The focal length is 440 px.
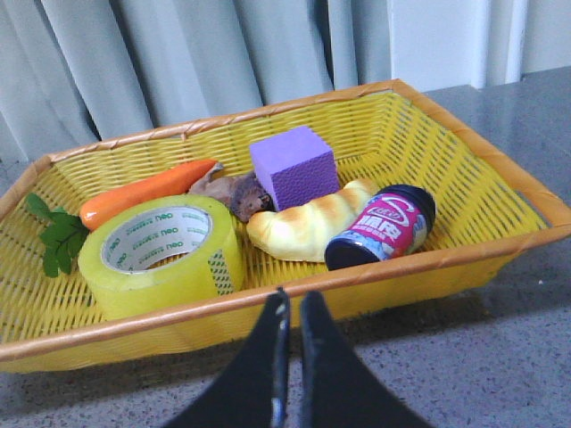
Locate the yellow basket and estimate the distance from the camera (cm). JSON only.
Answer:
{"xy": [465, 151], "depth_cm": 32.6}

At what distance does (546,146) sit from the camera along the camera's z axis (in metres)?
0.45

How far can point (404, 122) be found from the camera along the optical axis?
42.2cm

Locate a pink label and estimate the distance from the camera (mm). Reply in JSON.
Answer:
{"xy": [381, 227], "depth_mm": 285}

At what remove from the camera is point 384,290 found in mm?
249

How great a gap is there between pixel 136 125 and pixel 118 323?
45.7 centimetres

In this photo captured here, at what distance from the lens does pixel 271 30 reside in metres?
0.59

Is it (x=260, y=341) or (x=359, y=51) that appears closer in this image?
(x=260, y=341)

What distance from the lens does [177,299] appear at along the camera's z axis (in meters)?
0.28

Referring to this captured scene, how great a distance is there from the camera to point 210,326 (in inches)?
9.90

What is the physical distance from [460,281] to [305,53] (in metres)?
0.43

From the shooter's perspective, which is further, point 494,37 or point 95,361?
point 494,37

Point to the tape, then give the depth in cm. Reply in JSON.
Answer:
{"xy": [160, 254], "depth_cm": 37.3}

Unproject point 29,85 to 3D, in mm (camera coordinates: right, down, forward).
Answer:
(-335, -155, 571)

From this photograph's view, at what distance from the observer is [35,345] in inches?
8.98

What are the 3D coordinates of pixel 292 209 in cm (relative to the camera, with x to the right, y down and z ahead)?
(0.2, 0.3, 34.3)

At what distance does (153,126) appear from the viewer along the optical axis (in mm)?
644

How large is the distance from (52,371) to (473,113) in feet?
1.67

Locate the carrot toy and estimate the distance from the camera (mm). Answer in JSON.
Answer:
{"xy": [142, 194], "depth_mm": 414}

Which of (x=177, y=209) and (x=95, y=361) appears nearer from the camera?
(x=95, y=361)

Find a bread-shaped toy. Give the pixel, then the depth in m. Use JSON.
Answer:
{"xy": [303, 226], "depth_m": 0.328}

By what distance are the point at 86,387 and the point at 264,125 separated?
29.0 centimetres

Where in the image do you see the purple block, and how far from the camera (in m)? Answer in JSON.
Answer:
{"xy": [293, 164], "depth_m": 0.363}
